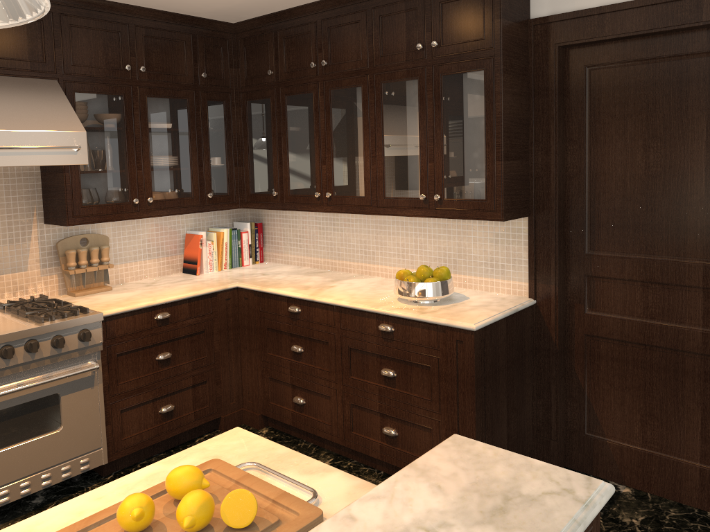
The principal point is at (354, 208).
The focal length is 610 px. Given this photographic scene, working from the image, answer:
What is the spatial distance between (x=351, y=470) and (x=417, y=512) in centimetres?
247

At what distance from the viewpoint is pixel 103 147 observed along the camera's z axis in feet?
11.4

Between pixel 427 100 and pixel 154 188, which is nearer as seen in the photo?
pixel 427 100

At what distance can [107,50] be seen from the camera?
3.49 m

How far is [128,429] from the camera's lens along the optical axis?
3.33 meters

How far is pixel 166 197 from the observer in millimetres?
3798

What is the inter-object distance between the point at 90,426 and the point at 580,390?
8.28 feet

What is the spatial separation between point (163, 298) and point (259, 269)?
36.7 inches

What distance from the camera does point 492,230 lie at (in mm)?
3317

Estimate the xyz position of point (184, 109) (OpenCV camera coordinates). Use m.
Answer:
(-1.08, -0.62, 3.88)

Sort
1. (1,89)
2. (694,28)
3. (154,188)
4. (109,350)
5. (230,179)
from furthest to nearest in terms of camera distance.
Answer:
(230,179), (154,188), (109,350), (1,89), (694,28)

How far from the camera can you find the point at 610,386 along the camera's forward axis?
121 inches

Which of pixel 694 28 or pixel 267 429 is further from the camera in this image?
pixel 267 429

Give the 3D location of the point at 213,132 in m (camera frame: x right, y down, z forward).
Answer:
(-0.93, -0.50, 4.05)

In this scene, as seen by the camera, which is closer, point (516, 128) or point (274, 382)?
point (516, 128)

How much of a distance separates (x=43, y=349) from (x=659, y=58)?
10.4 feet

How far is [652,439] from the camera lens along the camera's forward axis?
2.95 metres

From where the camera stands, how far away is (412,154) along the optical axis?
327 centimetres

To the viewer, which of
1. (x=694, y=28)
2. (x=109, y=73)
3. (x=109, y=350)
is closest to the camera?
(x=694, y=28)

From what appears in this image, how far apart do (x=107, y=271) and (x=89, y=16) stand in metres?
1.48

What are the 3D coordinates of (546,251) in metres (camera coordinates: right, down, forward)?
(0.97, 0.22, 3.12)

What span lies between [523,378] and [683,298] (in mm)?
860

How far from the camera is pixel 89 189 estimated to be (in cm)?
343
